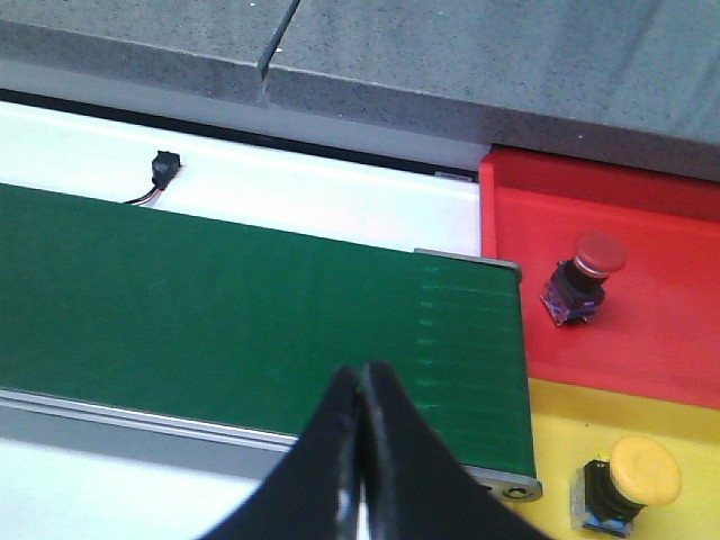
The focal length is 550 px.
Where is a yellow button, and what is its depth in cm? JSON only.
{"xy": [646, 475], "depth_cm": 29.0}
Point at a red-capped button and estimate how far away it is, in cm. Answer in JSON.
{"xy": [601, 252], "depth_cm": 39.2}
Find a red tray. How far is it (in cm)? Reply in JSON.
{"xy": [650, 343], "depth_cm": 43.4}
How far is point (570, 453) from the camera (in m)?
0.37
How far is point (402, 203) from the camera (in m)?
0.52
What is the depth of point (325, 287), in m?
0.36
